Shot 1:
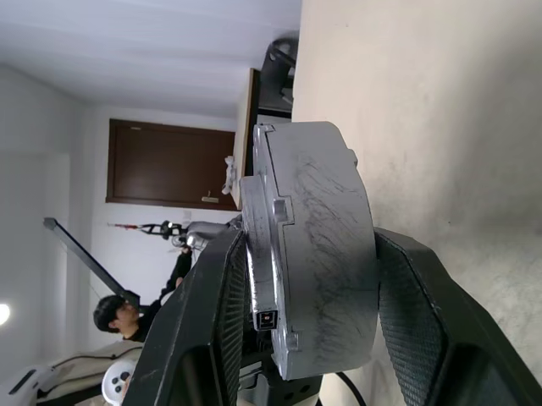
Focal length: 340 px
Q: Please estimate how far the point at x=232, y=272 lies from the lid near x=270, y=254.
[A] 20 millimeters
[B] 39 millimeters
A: [A]
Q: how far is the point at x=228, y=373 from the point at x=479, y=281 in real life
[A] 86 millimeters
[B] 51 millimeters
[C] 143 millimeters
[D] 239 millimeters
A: [C]
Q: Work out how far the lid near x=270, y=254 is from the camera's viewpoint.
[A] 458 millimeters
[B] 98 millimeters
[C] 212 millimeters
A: [B]
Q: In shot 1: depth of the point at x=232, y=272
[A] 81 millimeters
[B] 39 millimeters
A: [A]
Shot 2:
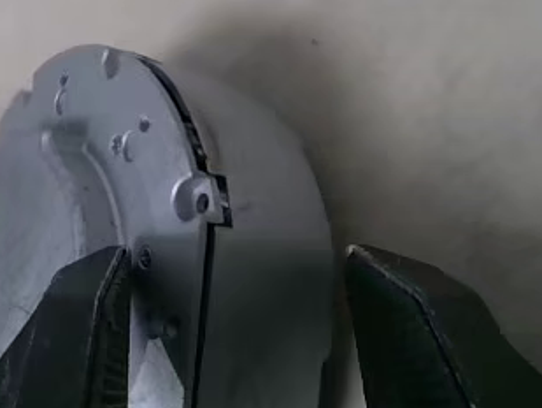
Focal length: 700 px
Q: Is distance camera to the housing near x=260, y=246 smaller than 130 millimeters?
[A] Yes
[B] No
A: [A]
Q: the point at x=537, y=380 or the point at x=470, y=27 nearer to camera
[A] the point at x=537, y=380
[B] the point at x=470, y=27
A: [A]
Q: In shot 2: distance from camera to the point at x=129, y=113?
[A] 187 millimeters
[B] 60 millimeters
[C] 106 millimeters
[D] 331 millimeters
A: [C]
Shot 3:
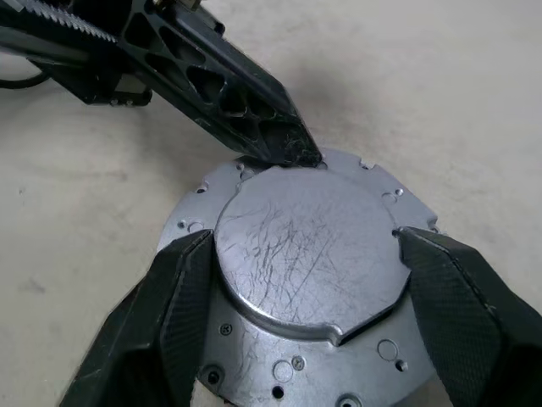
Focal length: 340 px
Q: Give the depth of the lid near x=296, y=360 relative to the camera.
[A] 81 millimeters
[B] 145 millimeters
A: [A]
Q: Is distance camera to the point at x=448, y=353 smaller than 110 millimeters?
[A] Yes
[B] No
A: [A]
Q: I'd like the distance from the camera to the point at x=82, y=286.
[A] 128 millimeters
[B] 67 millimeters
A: [A]
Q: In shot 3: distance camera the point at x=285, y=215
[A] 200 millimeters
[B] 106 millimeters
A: [B]
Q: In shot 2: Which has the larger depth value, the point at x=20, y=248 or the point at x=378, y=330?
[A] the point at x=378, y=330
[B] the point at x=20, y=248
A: [B]
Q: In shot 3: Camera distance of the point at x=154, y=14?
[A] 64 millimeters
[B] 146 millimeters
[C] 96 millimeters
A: [C]
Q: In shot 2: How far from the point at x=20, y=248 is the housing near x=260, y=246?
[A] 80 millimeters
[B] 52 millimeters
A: [B]
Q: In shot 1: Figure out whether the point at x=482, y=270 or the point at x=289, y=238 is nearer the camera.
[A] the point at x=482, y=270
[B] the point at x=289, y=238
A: [B]
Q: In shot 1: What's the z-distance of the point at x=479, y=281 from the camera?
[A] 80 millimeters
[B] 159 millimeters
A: [B]
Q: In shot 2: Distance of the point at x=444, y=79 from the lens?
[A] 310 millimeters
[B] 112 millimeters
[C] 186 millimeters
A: [B]
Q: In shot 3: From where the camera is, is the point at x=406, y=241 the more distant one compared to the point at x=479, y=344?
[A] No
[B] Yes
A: [B]
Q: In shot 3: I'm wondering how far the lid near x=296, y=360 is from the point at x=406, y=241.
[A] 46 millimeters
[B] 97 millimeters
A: [A]
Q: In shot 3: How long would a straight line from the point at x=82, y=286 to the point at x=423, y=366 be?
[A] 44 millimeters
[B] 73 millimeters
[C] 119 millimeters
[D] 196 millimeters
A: [C]
